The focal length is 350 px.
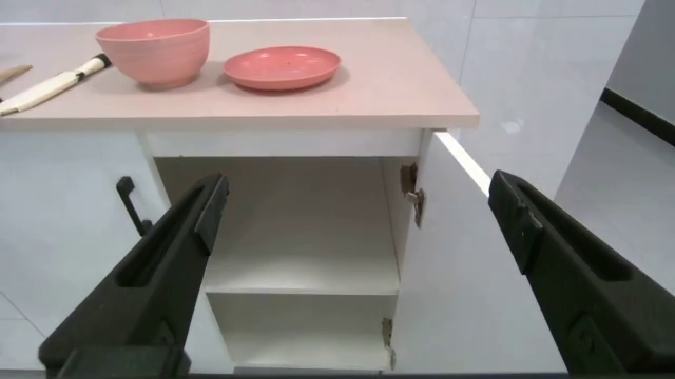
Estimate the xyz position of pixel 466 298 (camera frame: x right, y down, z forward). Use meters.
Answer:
(0.139, 0.112, 0.363)

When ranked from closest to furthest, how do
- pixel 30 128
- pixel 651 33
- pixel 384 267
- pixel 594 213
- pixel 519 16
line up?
pixel 30 128 → pixel 384 267 → pixel 519 16 → pixel 594 213 → pixel 651 33

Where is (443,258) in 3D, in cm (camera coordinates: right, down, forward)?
(13.1, 8.0, 41.6)

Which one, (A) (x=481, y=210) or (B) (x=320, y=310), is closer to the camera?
(A) (x=481, y=210)

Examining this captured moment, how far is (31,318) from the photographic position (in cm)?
71.5

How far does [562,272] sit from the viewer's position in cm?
8.5

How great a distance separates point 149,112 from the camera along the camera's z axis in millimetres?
418

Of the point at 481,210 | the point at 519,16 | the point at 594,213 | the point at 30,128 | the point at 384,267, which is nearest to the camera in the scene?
the point at 481,210

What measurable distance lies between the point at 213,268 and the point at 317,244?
0.211 m

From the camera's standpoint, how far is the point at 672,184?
1.446 metres

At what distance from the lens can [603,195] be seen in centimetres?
140.8

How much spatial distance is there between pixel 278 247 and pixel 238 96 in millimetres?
361

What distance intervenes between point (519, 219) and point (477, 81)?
1.030 metres

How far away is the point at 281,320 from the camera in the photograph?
0.883 metres

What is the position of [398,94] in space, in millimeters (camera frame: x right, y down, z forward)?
(83, -127, 449)

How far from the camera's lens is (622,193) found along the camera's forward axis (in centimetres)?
141.5

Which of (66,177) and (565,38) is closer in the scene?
(66,177)

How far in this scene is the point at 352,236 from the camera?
0.741 metres

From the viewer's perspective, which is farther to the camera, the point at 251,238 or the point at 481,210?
the point at 251,238

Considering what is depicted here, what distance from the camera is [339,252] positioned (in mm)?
707

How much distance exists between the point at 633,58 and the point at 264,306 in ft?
7.211

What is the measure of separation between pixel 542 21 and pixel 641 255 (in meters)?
0.885

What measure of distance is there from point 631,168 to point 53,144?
201.1 cm
